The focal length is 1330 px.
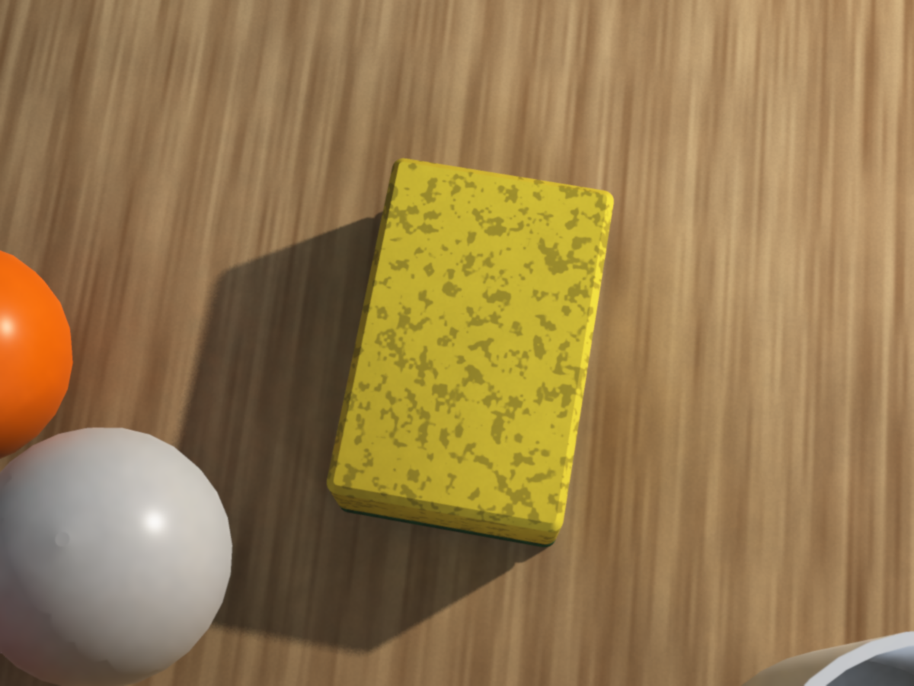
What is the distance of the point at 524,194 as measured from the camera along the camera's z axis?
0.367 meters

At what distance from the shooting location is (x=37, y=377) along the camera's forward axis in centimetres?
34.9

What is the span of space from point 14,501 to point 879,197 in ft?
0.861

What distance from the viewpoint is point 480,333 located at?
356 millimetres

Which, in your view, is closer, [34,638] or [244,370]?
[34,638]

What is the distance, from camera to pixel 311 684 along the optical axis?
36.6 centimetres

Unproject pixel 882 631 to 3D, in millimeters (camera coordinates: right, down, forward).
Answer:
(118, 80, 368)

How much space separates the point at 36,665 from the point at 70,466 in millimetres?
49

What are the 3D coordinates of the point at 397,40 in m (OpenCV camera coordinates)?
(-0.019, -0.096, 0.420)

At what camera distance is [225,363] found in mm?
391

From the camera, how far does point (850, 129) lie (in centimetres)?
40.9

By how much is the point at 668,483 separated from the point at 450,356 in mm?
76

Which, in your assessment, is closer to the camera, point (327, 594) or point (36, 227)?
point (327, 594)

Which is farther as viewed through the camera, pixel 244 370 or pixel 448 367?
pixel 244 370

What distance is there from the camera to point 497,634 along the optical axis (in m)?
0.369

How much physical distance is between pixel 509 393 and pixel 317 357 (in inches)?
2.70

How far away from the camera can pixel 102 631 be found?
31.3 centimetres
